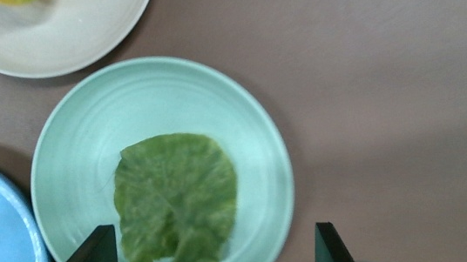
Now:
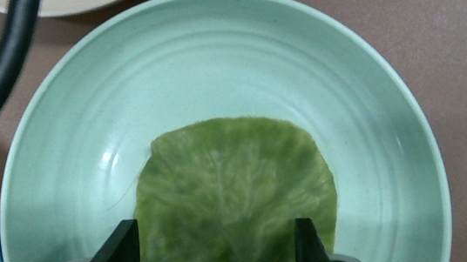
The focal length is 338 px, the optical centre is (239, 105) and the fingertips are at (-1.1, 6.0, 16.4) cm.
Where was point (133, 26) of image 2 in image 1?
[101, 79]
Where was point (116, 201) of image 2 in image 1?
[102, 186]
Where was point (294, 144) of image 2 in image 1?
[208, 147]
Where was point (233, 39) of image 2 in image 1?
[166, 82]
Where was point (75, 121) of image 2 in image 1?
[70, 139]
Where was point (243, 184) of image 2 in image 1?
[179, 172]
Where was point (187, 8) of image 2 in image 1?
[134, 67]
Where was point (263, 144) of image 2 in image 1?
[190, 148]
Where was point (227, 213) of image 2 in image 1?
[170, 191]
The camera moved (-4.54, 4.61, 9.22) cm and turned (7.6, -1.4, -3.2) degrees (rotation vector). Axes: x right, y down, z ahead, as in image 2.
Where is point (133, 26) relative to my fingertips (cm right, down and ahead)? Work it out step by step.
In image 1: (101, 79)
Lens distortion: small
Without the rotation = (101, 79) rotated by (-7.6, 1.4, 3.2) degrees = (111, 117)
Parallax in y = 117 - 26 = 91 px
Pixels from centre = 117 - 105 = 12 px
Depth = (focal length * move down - pixels from centre * move ahead) / parallax = (338 * 4.61 - 12 * 9.22) / 91 = (1558.18 - 110.64) / 91 = 1447.54 / 91 = 15.9 cm
Right of the camera = (x - centre x) * depth / focal length = (133 - 239) * 15.9 / 338 = -5.0 cm
Down from the camera = (y - centre y) * depth / focal length = (26 - 105) * 15.9 / 338 = -3.7 cm
Offset = (right, down, depth) - fingertips = (-5.0, -3.7, 15.9) - (-1.1, 6.0, 16.4) = (-3.9, -9.7, -0.5) cm
Is that point where the fingertips would close? no
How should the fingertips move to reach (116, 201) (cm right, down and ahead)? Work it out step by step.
In image 1: (102, 186)
Lens distortion: small
Without the rotation = (102, 186) rotated by (-7.6, 1.4, 3.2) degrees = (101, 226)
Parallax in y = 226 - 201 = 25 px
Pixels from centre = 226 - 105 = 121 px
Depth = (focal length * move down - pixels from centre * move ahead) / parallax = (338 * 4.61 - 121 * 9.22) / 25 = (1558.18 - 1115.62) / 25 = 442.56 / 25 = 17.7 cm
Right of the camera = (x - centre x) * depth / focal length = (116 - 239) * 17.7 / 338 = -6.4 cm
Down from the camera = (y - centre y) * depth / focal length = (201 - 105) * 17.7 / 338 = 5.0 cm
Offset = (right, down, depth) - fingertips = (-6.4, 5.0, 17.7) - (-1.1, 6.0, 16.4) = (-5.3, -1.0, 1.3) cm
Is that point where the fingertips would close? no
